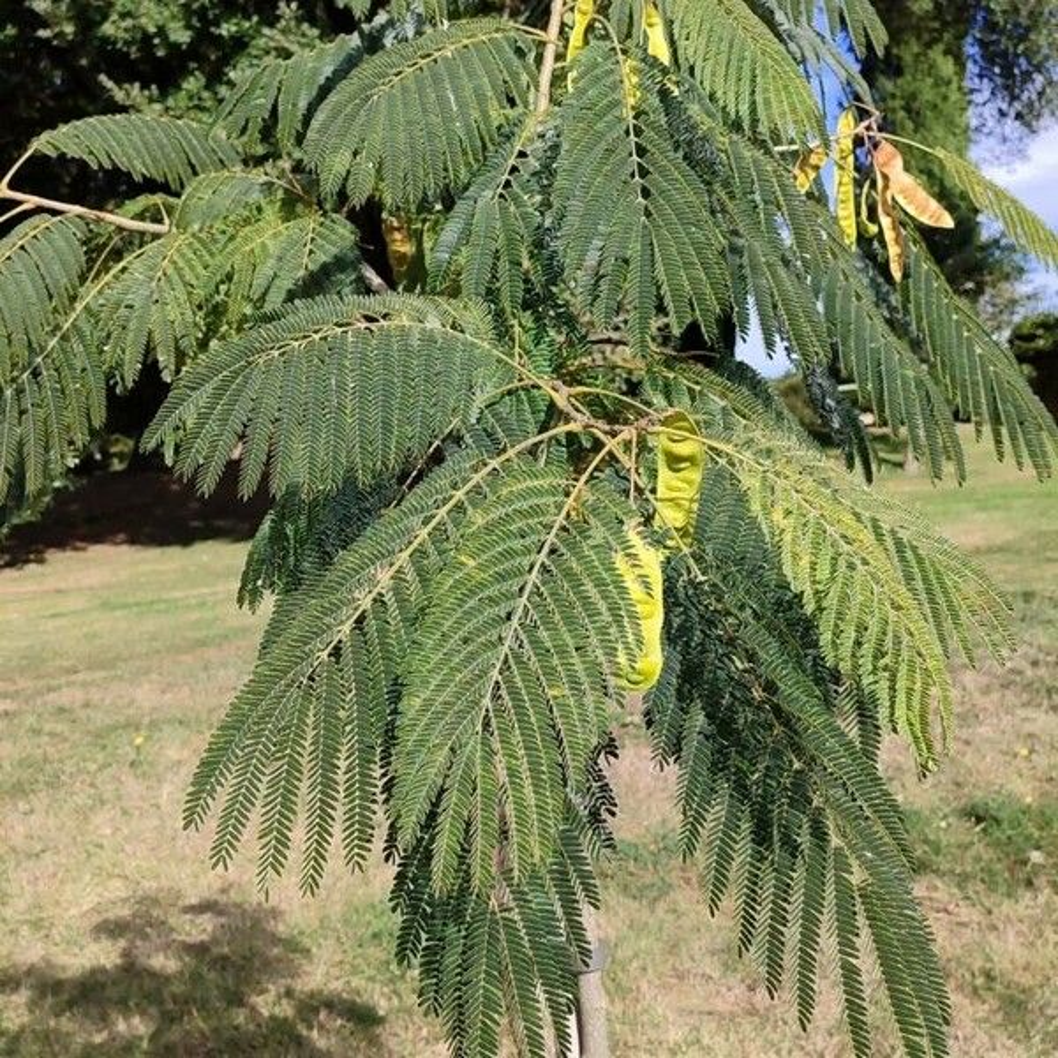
Is the yellow seed pod at (646, 609) in excess of 2 m from the lens? (yes/no)
No
Is the fern-like foliage at (861, 572) in excess of 0.7 m from the lens? (yes/no)
Yes
Is the dried seed pod at (891, 228) in excess of 3 m from the lens? (yes/no)
No
Is point (908, 261) in excess of 5 m from the lens? (yes/no)
No
Is point (406, 97) in excess of 4.4 m from the lens? (yes/no)
No
Is point (723, 762) in excess of 0.68 m from the lens? (yes/no)
Yes
What's the camera's distance to point (149, 141) in metres? Roughly is fine. Just the number.
2.2
